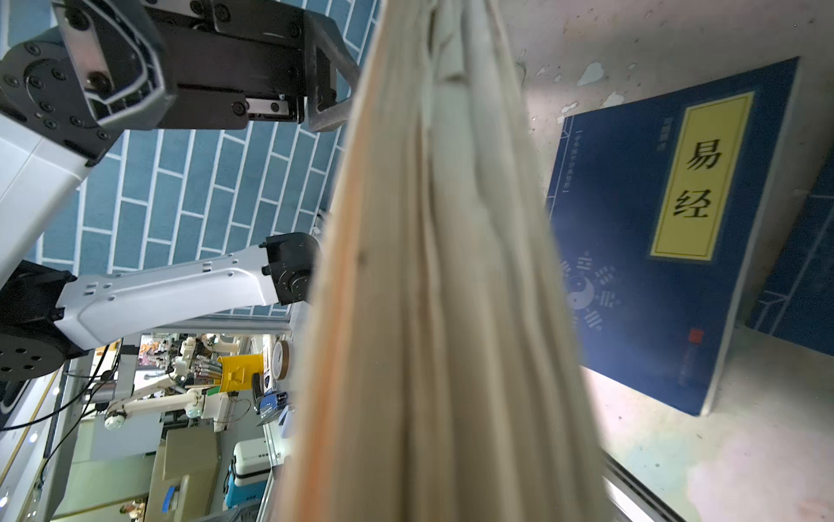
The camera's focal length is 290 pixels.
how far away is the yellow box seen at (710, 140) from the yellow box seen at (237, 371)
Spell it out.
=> thirty-seven inches
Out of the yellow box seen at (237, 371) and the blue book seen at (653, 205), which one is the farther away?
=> the yellow box
